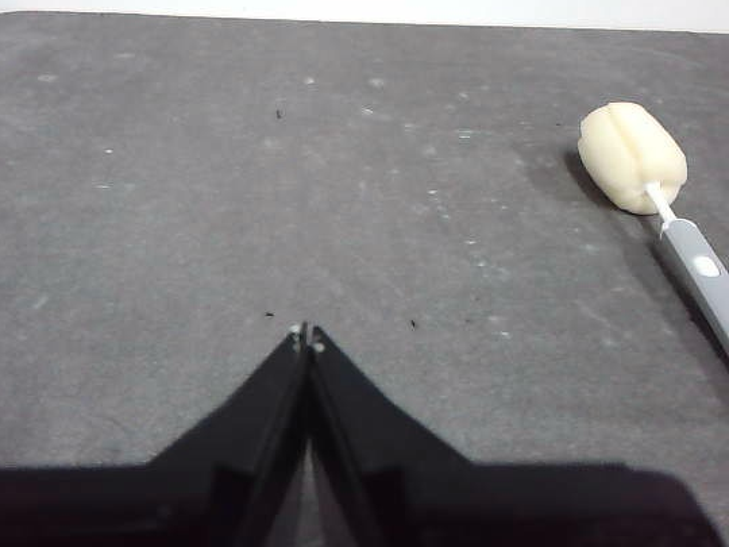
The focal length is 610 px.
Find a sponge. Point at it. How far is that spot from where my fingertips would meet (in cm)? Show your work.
Where the fingertips would meet: pixel (312, 370), depth ≈ 12.3 cm
Sponge: pixel (628, 151), depth ≈ 39.3 cm
Forward = object depth − fingertip depth = 39.3 − 12.3 = 27.0 cm
Right of the fingertips ≈ 20.4 cm
Down from the fingertips ≈ -7.5 cm
Total distance = √(forward² + right² + down²) = √(27.0² + 20.4² + (-7.5)²) = 34.7 cm
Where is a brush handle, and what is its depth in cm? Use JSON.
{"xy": [704, 273], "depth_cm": 32.2}
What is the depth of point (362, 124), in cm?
49.4
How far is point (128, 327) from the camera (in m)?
0.295
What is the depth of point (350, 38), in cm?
67.7
